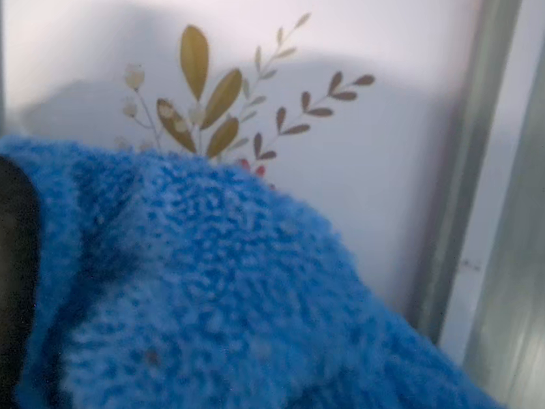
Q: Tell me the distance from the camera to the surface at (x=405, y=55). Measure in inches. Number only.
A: 3.9
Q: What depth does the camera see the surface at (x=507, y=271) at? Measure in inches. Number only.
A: 4.5
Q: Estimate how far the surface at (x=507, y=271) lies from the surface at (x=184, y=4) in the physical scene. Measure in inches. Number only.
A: 3.6
